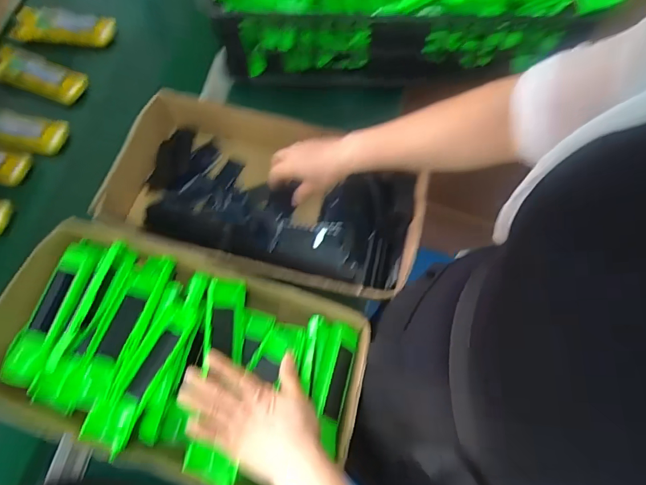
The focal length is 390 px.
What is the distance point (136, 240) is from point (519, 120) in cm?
45.9

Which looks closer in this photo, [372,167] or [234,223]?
[372,167]

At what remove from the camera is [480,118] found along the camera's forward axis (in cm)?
40.9

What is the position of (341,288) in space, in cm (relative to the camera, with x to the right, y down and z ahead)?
(2.3, 5.8, 49.3)

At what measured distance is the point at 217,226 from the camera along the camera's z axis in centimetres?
55.2

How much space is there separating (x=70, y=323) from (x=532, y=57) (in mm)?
750

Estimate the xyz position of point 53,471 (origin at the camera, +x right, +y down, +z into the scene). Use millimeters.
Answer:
(-308, 262, 437)

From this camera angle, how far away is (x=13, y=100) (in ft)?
2.127

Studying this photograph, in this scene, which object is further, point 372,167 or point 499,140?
point 372,167

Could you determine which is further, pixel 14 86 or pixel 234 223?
pixel 14 86

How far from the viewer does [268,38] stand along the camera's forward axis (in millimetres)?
631

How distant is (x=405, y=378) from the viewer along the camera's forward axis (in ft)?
1.370

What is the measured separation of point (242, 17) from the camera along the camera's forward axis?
0.593 m

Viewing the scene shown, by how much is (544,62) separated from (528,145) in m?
0.072

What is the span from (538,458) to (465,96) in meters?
0.333

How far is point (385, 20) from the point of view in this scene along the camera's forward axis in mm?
582

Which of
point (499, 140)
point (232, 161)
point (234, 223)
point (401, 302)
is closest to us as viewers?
point (499, 140)

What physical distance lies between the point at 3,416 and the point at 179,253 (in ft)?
0.826

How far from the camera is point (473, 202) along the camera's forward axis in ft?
3.345

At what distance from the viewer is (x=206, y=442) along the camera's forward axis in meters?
0.391

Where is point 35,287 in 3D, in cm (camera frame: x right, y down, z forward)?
(-35.4, 5.5, 47.4)

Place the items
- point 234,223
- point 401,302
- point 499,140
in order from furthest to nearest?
point 234,223
point 401,302
point 499,140

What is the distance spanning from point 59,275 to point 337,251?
360 mm
